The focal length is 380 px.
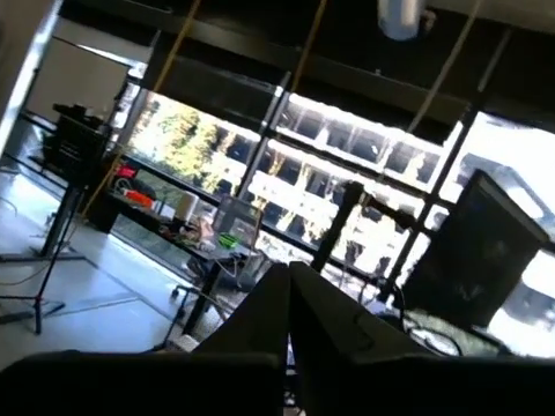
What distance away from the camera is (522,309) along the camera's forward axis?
2.983 meters

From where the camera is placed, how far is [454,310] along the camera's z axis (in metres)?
1.058

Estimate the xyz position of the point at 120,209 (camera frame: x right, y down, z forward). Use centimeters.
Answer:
(-97.2, 1.1, 224.8)

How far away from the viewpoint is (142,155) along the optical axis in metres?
3.879

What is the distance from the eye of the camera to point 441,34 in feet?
9.407

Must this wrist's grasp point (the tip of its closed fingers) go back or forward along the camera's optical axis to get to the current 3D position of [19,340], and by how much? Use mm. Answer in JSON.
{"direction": "forward", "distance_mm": 1723}

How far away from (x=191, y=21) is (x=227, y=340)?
4080 millimetres

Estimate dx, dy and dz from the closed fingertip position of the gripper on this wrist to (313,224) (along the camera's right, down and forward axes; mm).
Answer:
(317, 132, 3295)

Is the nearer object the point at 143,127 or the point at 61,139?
the point at 61,139

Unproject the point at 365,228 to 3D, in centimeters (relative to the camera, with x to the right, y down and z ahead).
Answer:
(70.3, 16.4, 306.9)

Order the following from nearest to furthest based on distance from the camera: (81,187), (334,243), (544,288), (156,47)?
1. (334,243)
2. (81,187)
3. (544,288)
4. (156,47)

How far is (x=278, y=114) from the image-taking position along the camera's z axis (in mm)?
3441

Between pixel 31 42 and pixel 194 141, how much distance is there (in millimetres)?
2339

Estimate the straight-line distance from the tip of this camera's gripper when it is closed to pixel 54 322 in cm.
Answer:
249.2

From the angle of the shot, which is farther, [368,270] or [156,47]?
[156,47]

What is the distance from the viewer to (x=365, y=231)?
306.8 centimetres

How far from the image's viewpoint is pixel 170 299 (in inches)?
124.63

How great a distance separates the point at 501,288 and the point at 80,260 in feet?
9.928

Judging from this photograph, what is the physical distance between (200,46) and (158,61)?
0.506m

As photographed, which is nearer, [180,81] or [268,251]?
[268,251]

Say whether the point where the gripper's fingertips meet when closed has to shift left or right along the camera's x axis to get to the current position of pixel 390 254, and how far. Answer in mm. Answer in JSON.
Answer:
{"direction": "right", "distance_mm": 876}

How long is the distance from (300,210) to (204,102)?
1.447 m

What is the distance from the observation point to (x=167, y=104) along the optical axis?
150.67 inches

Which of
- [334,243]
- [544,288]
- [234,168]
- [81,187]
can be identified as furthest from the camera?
[234,168]

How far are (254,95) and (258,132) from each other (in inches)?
13.91

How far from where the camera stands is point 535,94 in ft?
8.762

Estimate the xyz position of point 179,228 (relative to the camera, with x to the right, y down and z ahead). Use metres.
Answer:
(-0.610, 0.126, 2.289)
